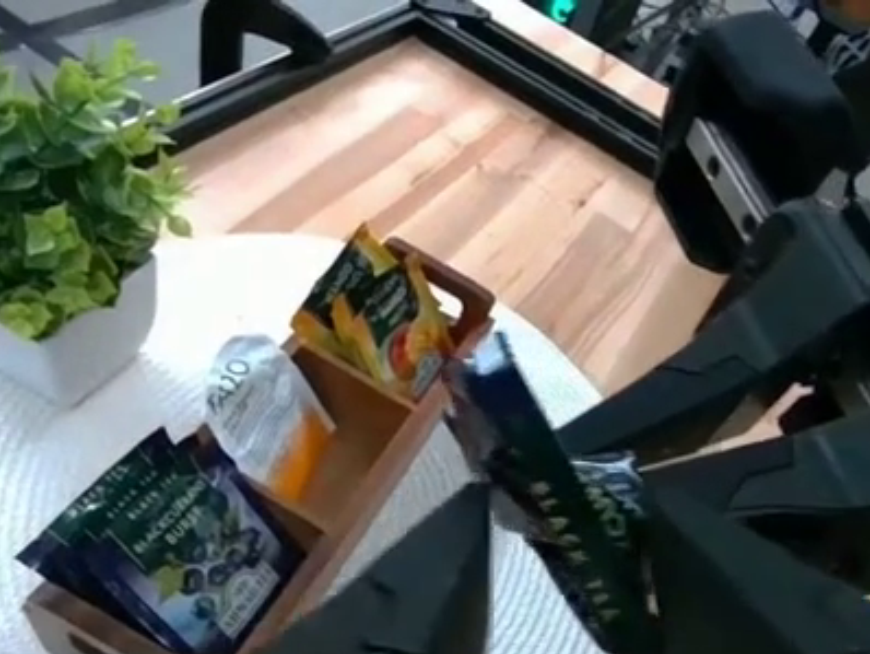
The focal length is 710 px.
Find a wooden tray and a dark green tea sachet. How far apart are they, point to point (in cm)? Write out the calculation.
Wooden tray: pixel (388, 425), depth ≈ 35.8 cm
Dark green tea sachet: pixel (578, 515), depth ≈ 10.0 cm
Gap across the image ≈ 7.4 cm
Depth gap = 35.8 - 10.0 = 25.8 cm
Total distance = sqrt(gap across the image^2 + depth gap^2) = sqrt(7.4^2 + 25.8^2) = 26.8 cm
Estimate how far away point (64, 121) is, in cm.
24.5
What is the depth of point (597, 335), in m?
0.503
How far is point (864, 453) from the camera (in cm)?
12.8
